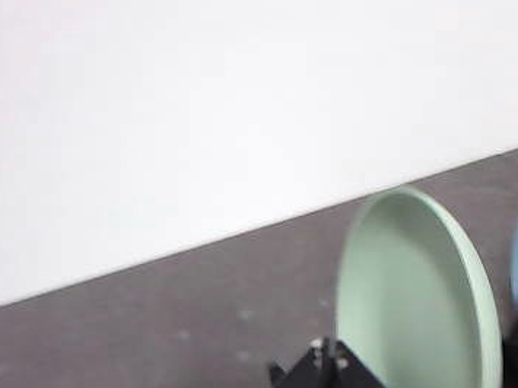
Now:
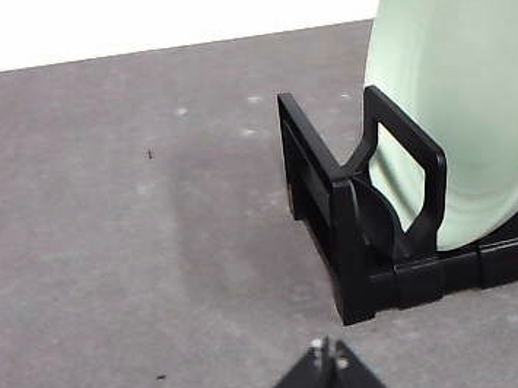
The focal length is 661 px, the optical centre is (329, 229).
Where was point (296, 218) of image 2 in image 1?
out of view
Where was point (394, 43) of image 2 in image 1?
[356, 302]
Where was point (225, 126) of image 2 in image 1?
[224, 349]
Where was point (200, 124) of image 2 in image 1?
[203, 350]
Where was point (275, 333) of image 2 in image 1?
out of view
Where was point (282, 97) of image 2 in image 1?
[272, 365]
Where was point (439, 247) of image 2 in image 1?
out of view
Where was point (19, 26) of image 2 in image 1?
[34, 259]
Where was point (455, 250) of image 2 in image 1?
out of view
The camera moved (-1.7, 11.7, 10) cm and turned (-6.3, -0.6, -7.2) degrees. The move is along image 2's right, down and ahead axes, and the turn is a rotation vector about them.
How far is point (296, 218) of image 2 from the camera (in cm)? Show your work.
In image 1: out of view, so can't triangulate
Depth by eye ~ 41.4 cm
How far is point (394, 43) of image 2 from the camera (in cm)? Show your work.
In image 1: (356, 302)
Lens distortion: small
Corrected for the turn = (356, 302) rotated by (6.3, 0.6, 7.2) degrees = (358, 232)
Parallax in y = 232 - 43 = 189 px
Pixels from centre = 232 - 229 = 3 px
Depth = (focal length * move down - pixels from centre * move ahead) / parallax = (661 * 11.7 - 3 * 10) / 189 = (7733.7 - 30) / 189 = 7703.7 / 189 = 40.8 cm
